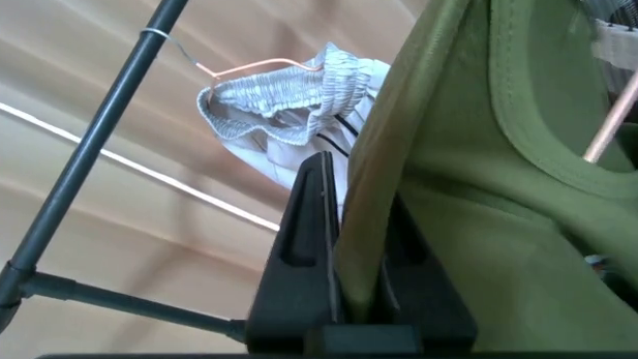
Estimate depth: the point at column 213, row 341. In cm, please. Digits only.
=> 68.1
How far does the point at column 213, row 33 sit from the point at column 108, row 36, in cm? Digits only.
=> 15.4
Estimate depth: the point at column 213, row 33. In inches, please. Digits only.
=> 21.6
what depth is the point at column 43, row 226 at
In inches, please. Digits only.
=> 13.4
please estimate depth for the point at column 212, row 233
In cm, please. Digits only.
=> 62.2
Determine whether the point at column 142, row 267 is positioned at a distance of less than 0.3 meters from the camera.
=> No.
